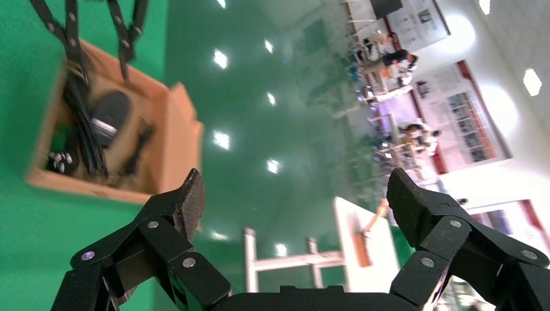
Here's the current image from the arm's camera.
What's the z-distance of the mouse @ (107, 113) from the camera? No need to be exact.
Close to 0.47 metres.
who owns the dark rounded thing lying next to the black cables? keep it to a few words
can't tell from the photo
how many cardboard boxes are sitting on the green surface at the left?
just one
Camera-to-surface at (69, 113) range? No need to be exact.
About 0.44 metres.
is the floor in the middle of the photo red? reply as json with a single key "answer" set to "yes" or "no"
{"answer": "no"}
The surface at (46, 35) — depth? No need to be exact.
Looks like 0.44 metres.
